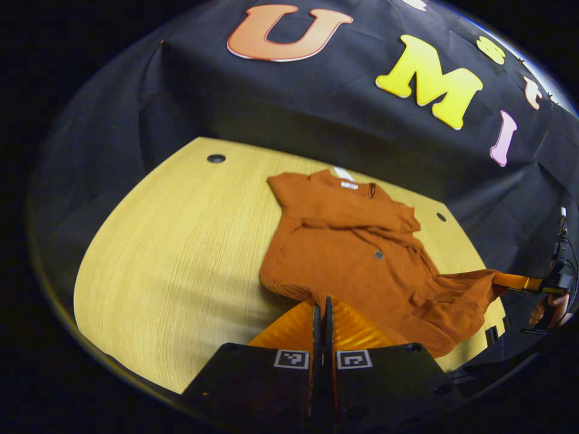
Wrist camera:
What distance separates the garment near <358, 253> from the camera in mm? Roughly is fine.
~361 millimetres
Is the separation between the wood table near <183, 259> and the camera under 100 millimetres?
no
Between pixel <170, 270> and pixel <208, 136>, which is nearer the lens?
pixel <170, 270>
